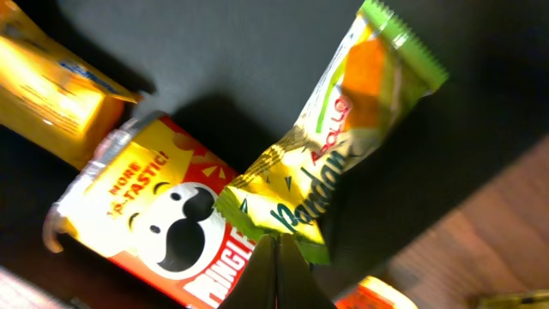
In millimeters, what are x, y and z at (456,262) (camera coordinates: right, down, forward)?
(128, 75, 191)

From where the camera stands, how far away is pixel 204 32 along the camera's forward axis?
145 millimetres

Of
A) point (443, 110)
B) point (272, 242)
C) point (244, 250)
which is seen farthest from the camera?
point (443, 110)

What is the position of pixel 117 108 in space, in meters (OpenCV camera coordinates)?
(-0.083, -0.024, 0.149)

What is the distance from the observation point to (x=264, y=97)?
15.6cm

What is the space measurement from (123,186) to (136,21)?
0.093m

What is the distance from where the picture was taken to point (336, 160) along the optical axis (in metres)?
0.117

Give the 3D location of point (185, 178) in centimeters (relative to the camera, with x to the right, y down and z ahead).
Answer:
(-3.5, 1.0, 11.2)

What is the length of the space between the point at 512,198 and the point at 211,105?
0.637 ft

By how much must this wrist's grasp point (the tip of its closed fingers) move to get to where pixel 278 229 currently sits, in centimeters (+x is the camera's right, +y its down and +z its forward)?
(0.3, -0.4, 1.7)

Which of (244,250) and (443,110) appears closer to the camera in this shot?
(244,250)

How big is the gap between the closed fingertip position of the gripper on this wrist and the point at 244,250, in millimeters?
19

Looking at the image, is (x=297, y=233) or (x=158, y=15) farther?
(x=158, y=15)

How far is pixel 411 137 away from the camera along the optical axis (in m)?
0.137

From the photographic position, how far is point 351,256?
116 millimetres

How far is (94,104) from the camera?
0.446ft

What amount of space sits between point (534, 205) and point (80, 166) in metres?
0.274

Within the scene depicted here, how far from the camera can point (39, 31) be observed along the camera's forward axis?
5.53 inches

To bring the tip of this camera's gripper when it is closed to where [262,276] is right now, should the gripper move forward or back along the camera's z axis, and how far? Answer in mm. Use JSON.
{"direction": "back", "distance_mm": 28}

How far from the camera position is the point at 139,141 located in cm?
10.8

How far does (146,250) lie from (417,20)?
0.164 m

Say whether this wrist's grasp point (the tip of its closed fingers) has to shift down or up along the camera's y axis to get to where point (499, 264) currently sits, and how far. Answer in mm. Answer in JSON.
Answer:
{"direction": "down", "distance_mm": 42}

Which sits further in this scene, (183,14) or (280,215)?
(183,14)

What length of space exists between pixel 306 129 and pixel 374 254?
59 mm

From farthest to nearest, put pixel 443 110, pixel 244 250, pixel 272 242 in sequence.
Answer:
pixel 443 110 → pixel 244 250 → pixel 272 242

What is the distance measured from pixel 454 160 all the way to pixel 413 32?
0.074 m

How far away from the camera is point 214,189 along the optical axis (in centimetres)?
11.6
